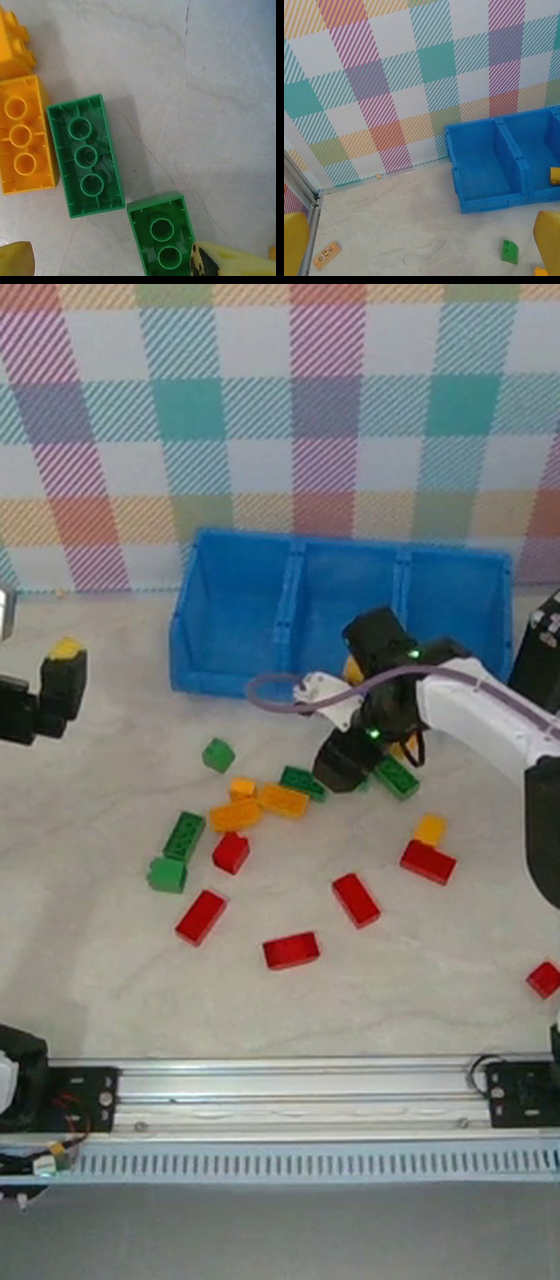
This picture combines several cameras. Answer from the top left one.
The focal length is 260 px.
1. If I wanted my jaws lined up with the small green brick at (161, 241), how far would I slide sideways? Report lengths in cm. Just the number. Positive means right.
2.8
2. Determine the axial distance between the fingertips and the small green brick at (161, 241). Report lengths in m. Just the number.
0.041
